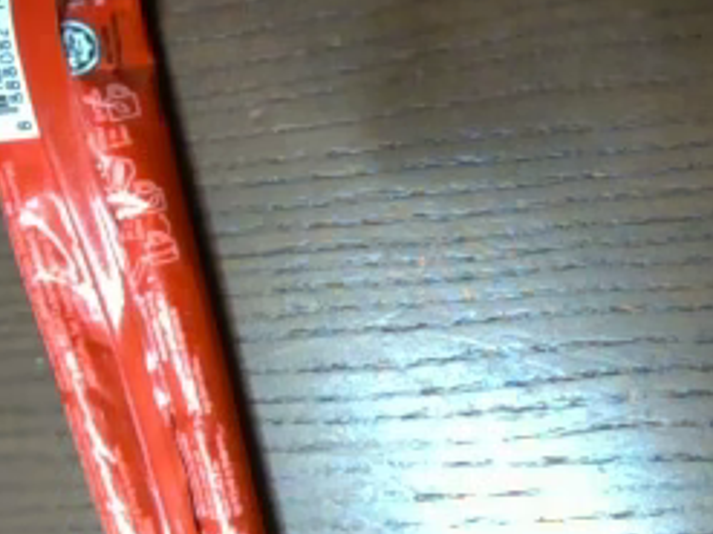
Need the farther of the surface at x=330, y=431 and the surface at x=541, y=10 from the camera.
Answer:
the surface at x=330, y=431
So how far is the surface at x=163, y=376 from the surface at x=541, y=10? A rough figure will do.
Answer:
86 millimeters
Quick one: depth of the surface at x=344, y=10? A rough figure will do.
Answer:
145 millimeters
How far are the surface at x=344, y=10 and the surface at x=330, y=431 from each other? A rough figure will do.
Answer:
72 millimeters
